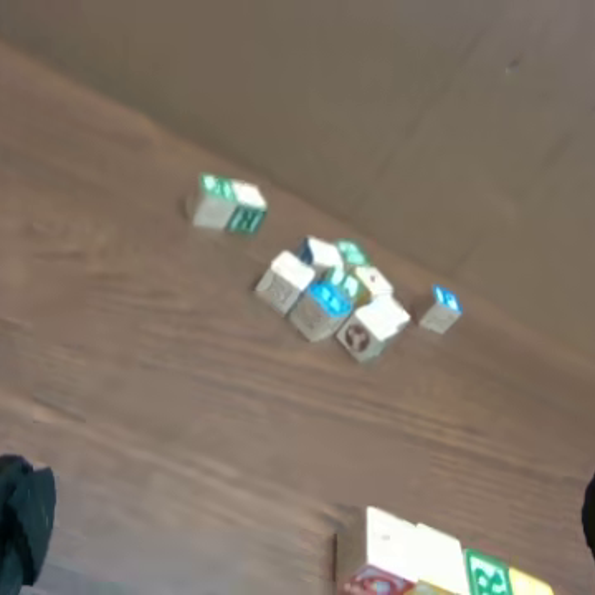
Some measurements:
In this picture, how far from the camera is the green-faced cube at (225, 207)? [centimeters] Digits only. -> 44.5
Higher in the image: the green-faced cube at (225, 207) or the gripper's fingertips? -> the green-faced cube at (225, 207)
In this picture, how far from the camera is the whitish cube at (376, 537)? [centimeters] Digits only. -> 25.9
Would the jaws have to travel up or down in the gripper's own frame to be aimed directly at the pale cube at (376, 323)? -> down
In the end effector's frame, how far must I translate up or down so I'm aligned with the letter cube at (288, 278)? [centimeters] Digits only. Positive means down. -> 9.0
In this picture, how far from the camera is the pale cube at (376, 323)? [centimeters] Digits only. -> 41.5
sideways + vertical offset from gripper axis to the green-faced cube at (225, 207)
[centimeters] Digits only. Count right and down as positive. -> [-6.2, 5.6]
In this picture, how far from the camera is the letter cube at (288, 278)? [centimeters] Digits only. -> 39.9
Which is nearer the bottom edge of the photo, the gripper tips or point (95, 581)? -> point (95, 581)
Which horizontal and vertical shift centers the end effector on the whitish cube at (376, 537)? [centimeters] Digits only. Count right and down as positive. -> [3.7, 14.6]
